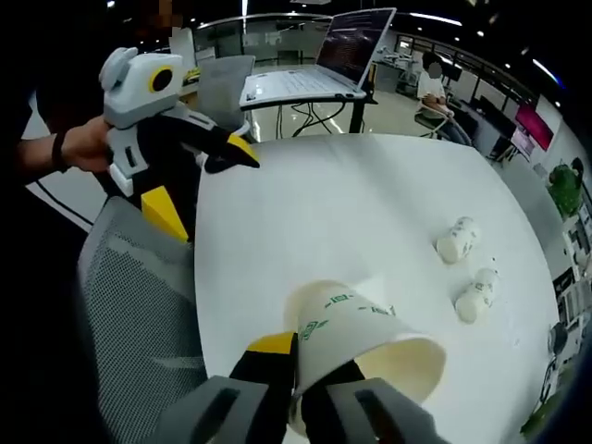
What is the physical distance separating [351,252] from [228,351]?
233 mm

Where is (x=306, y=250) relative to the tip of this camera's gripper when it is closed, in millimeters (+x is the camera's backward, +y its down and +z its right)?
(-171, -36, 4)

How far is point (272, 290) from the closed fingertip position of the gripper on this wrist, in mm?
145

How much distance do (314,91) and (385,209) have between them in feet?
0.950

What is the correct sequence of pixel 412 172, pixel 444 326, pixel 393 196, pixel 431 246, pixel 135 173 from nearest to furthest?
pixel 135 173
pixel 444 326
pixel 431 246
pixel 393 196
pixel 412 172

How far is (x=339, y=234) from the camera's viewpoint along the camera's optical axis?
0.315 meters

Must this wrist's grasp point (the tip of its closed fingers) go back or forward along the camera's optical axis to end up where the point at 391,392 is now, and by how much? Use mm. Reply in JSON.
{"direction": "back", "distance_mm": 84}

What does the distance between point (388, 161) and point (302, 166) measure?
226mm

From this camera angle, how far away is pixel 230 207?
13.60 inches

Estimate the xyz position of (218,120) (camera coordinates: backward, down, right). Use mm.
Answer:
(-829, -611, -406)

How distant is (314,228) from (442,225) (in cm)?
28.5

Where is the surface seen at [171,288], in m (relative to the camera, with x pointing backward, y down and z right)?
(-0.248, 0.078, -0.191)

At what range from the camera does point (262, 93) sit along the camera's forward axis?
1.095 feet

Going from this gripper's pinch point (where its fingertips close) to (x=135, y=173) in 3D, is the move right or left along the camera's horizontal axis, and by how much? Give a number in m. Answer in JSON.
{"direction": "left", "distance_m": 0.128}

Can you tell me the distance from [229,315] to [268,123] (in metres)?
2.208

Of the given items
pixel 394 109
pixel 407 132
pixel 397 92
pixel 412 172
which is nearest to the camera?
pixel 412 172

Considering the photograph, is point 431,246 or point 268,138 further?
point 268,138

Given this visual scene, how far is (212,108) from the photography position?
0.810m

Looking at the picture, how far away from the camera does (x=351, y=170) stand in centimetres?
40.5

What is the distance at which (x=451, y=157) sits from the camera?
503 millimetres

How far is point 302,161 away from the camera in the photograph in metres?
0.418

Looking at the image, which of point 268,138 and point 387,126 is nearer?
point 268,138

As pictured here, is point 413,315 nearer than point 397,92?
Yes

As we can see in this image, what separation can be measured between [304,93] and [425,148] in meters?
0.461

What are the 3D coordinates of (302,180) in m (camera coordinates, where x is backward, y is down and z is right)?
(-0.383, -0.114, 0.011)

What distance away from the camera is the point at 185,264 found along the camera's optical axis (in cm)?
28.4

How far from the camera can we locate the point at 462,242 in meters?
0.243
